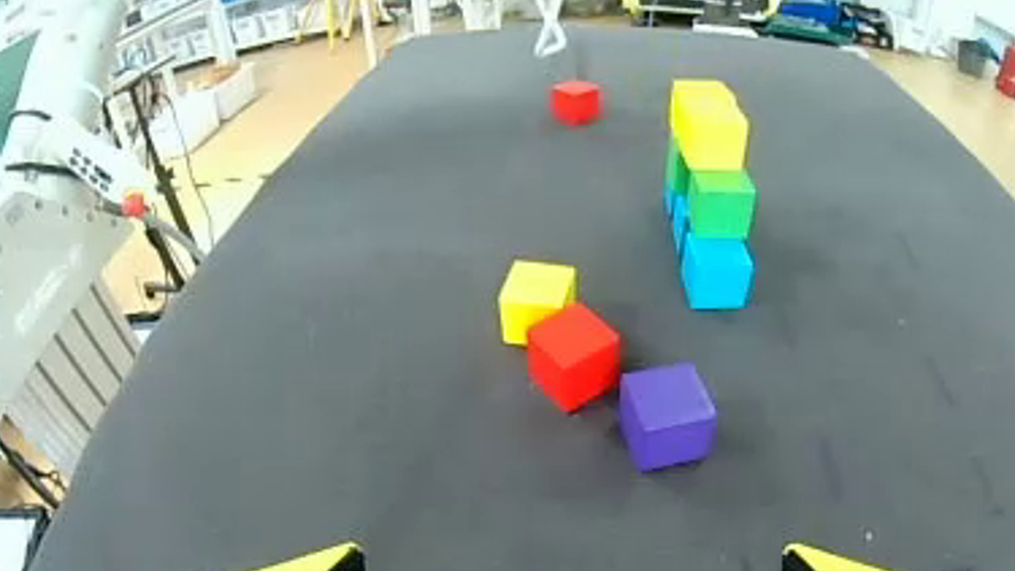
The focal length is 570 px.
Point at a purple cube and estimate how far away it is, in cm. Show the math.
Pixel: (664, 412)
Edge pixels: (658, 366), (677, 467)
Size in the image = sqrt((677 - 658)^2 + (467 - 366)^2) = 103 px
Real size ≈ 4.2 cm
Depth = focal length * real size / size in the image = 570 * 4.2 / 103 = 23.2 cm
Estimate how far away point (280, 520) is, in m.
0.209
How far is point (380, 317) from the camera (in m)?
0.296
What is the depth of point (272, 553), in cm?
19.7
